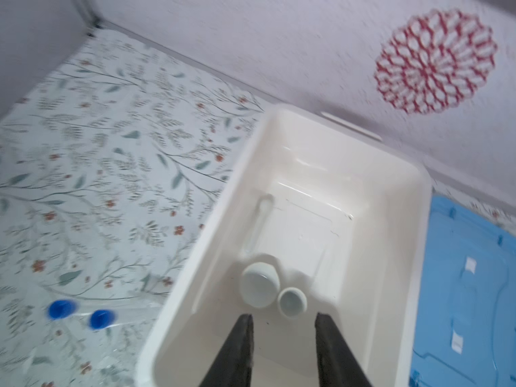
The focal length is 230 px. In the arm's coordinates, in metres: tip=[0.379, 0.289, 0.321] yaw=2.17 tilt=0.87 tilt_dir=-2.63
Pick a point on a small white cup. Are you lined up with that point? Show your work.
Small white cup: at (258, 281)
Where the gripper would land, going straight down: (265, 307)
Gap right in the picture ≈ -0.010 m
Gap up in the picture ≈ 0.036 m
Picture right, in the arm's axes = (cos(yaw), sin(yaw)) = (cos(2.17), sin(2.17)) = (-0.564, 0.826)
Picture up, in the arm's axes = (-sin(yaw), cos(yaw)) = (-0.826, -0.564)
Move = gap right · picture right + gap up · picture up = -0.010 · (-0.564, 0.826) + 0.036 · (-0.826, -0.564) = (-0.024, -0.029) m
Target = tip + move = (0.379, 0.289) + (-0.024, -0.029) = (0.355, 0.260) m
Length of the move = √((-0.024)² + (-0.029)²) = 0.038 m
Lined up (within 0.02 m)? 0.038 ≥ 0.02, so no
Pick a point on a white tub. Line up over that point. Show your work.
White tub: at (342, 233)
Where the gripper would land, going straight down: (265, 307)
Gap right in the picture ≈ 0.146 m
Gap up in the picture ≈ 0.118 m
Picture right, in the arm's axes = (cos(yaw), sin(yaw)) = (cos(2.17), sin(2.17)) = (-0.564, 0.826)
Picture up, in the arm's axes = (-sin(yaw), cos(yaw)) = (-0.826, -0.564)
Move = gap right · picture right + gap up · picture up = 0.146 · (-0.564, 0.826) + 0.118 · (-0.826, -0.564) = (-0.180, 0.054) m
Target = tip + move = (0.379, 0.289) + (-0.180, 0.054) = (0.199, 0.343) m
Length of the move = √((-0.180)² + 0.054²) = 0.188 m
Lined up to begin with (within 0.02 m)? 0.188 ≥ 0.02, so no
